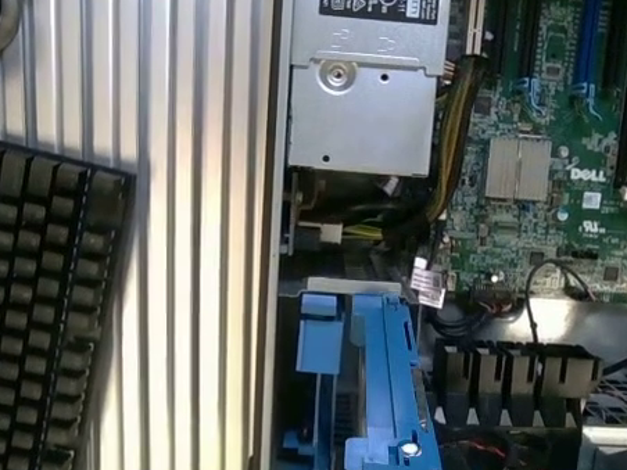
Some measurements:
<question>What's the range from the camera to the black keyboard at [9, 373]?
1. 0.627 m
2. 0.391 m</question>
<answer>2</answer>
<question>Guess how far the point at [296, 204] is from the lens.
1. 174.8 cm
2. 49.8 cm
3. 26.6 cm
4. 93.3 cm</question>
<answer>3</answer>
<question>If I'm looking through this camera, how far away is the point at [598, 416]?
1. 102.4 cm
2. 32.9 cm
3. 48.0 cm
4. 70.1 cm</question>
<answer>2</answer>
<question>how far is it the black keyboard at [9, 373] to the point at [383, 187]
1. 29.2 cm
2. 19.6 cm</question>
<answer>1</answer>
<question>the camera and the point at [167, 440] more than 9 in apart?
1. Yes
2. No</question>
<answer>1</answer>
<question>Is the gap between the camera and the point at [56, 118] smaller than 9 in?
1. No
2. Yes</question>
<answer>1</answer>
